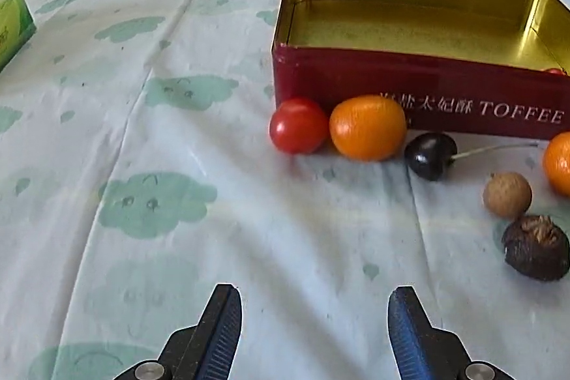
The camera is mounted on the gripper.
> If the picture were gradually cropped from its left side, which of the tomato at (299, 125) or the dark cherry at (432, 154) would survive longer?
the dark cherry
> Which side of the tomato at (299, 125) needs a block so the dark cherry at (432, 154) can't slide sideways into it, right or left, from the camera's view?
right
